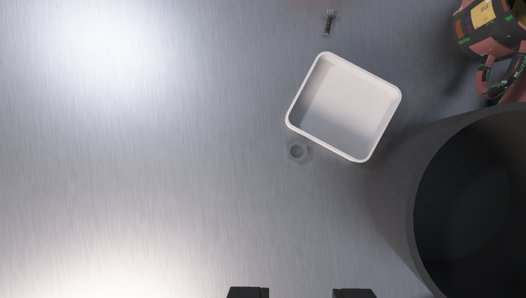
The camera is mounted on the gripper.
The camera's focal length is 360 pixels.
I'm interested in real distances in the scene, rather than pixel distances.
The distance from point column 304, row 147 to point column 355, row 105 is 63 mm.
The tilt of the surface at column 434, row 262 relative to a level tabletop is 85 deg.
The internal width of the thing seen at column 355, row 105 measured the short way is 71 mm.
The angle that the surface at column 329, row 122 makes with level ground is 0 deg.
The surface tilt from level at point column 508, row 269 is 87 deg.
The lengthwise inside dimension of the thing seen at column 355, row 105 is 80 mm.
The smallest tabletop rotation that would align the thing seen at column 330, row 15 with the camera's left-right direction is 79 deg.
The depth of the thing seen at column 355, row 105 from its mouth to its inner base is 21 mm.
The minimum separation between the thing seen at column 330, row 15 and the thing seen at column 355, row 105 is 20 mm.
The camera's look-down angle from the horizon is 88 deg.
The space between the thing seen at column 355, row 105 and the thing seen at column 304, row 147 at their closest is 6 mm.
